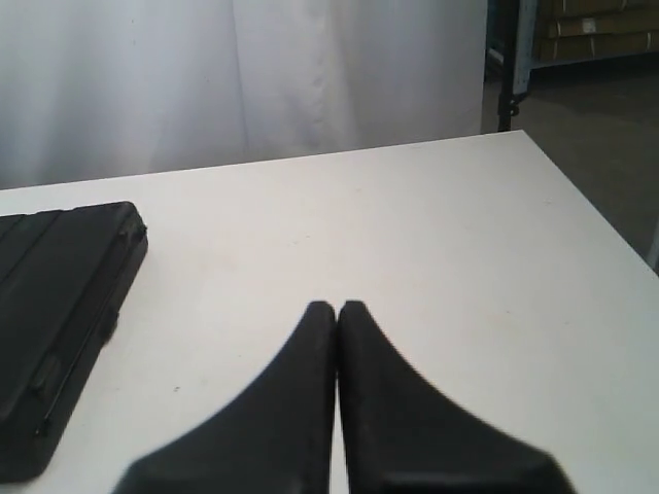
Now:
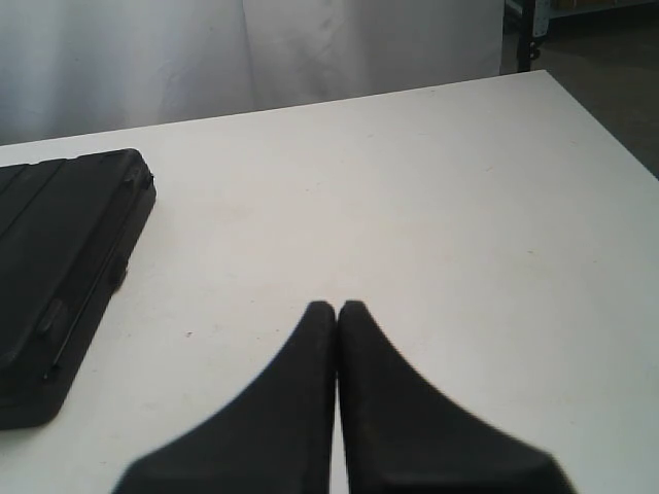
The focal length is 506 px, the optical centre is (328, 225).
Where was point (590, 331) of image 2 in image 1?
[565, 392]
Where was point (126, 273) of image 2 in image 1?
[115, 326]
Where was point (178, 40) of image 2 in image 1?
[175, 92]
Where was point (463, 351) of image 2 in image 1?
hidden
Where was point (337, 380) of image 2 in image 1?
on the gripper
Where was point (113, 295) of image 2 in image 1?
[102, 349]
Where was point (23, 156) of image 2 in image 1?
[18, 206]
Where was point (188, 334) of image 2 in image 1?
[177, 389]
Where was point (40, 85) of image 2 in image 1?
[37, 131]
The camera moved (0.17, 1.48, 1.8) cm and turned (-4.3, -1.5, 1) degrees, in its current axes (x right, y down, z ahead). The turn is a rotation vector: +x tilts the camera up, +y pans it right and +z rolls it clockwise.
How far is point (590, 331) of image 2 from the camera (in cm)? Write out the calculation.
Same point in image 1: (565, 392)
Lens distortion: small
With the camera's turn undone = (565, 392) rotated by (4.3, 1.5, -1) degrees = (579, 348)
Shift in y = 348 - 331 = 17 px
Pixels from centre = 348 - 225 = 123 px
Depth = (focal length * move down - pixels from centre * move ahead) / shift = (506 * 1.48 - 123 * 1.8) / 17 = (748.88 - 221.4) / 17 = 527.48 / 17 = 31.0 cm
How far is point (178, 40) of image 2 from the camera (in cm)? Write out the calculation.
Same point in image 1: (175, 92)
Lens distortion: small
With the camera's turn undone = (175, 92) rotated by (4.3, 1.5, -1) degrees = (183, 54)
Shift in y = 54 - 40 = 14 px
Pixels from centre = 54 - 225 = -171 px
Depth = (focal length * move down - pixels from centre * move ahead) / shift = (506 * 1.48 - (-171) * 1.8) / 14 = (748.88 - (-307.8)) / 14 = 1056.68 / 14 = 75.5 cm
